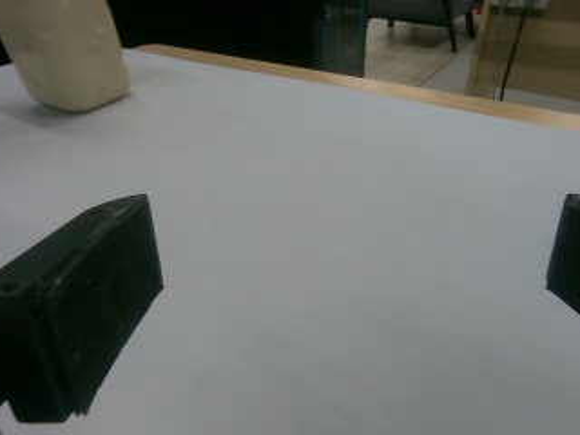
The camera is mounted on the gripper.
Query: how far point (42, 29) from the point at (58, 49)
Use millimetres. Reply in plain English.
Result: Best guess: 18 millimeters.
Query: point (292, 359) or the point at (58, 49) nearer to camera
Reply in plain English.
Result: Point (292, 359), I think.
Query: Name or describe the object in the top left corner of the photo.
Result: A cream-coloured container-like object
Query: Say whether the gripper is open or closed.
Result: The gripper is open.
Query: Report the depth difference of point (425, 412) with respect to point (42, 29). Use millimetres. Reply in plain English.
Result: -214 millimeters, approximately.
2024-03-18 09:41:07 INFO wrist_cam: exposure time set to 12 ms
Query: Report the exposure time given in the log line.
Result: 12 ms
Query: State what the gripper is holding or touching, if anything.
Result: The gripper isn't holding anything.
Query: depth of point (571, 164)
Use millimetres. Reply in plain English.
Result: Around 288 millimeters.
